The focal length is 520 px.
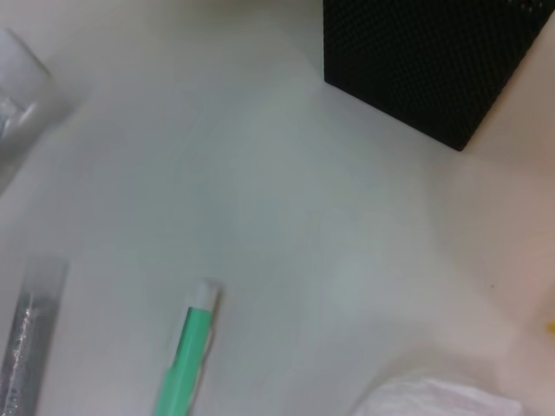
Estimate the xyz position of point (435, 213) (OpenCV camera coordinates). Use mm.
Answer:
(64, 2, 223)

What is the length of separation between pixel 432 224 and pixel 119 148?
14.5cm

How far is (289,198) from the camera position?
9.08 inches

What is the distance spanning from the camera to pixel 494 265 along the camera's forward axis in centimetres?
21.5

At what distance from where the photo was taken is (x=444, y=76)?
186 mm

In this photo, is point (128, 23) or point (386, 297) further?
point (128, 23)

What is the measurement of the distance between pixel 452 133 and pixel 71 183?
6.67 inches

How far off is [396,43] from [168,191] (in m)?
0.116

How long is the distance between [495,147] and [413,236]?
5.3 cm

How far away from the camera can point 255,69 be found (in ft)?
0.817

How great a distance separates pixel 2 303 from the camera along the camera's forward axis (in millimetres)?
230

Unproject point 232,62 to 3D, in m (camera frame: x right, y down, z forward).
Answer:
(-0.024, -0.070, 0.251)

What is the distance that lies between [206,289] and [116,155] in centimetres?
7.7

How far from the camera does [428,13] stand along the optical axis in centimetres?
16.1

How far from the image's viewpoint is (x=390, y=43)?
0.185m

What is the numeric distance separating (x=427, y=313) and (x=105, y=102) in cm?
17.5

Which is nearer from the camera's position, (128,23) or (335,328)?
(335,328)

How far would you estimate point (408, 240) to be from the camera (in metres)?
0.221

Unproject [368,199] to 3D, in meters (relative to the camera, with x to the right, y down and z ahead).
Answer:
(0.037, -0.004, 0.227)

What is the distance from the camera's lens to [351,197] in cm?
22.8
